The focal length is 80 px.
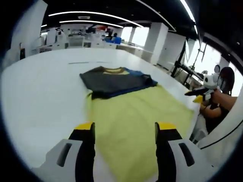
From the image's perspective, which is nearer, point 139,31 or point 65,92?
point 65,92

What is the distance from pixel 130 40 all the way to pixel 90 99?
640.2 cm

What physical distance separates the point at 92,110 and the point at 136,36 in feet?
20.32

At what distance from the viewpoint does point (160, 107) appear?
24.6 centimetres

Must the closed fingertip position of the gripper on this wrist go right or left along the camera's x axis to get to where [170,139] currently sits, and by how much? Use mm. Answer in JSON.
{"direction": "right", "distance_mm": 49}

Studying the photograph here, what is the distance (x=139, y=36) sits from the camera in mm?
4742

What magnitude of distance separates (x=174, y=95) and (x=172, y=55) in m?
4.73

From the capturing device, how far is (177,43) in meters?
3.33

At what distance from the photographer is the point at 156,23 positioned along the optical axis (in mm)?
3011

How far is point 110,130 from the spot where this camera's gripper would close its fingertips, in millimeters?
49

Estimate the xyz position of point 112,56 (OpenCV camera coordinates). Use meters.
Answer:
(-0.108, -0.285, 0.648)

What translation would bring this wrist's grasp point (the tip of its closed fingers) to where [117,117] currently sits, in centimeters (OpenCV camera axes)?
(-1.4, 1.5, 5.8)

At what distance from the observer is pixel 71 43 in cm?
149.9

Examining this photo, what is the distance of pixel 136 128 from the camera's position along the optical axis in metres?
0.17

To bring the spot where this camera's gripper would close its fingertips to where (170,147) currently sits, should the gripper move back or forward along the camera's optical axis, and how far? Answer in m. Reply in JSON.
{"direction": "back", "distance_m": 0.075}

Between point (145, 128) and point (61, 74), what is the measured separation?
371 mm

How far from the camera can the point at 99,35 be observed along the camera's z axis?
1846 mm

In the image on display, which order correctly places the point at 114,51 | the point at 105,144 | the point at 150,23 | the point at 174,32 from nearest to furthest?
the point at 105,144 < the point at 114,51 < the point at 174,32 < the point at 150,23

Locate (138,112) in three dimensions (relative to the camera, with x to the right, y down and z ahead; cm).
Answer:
(3.8, 6.3, 20.9)

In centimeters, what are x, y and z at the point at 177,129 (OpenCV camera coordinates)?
(15.4, 11.8, 17.6)

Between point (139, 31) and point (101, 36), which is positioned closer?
point (101, 36)

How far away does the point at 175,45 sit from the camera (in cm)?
346.7

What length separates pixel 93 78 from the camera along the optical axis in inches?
11.19

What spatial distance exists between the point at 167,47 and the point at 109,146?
5304 millimetres

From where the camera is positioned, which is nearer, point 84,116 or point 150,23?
point 84,116

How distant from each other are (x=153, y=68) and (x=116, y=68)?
14.04 inches

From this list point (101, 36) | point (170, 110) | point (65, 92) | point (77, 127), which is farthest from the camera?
point (101, 36)
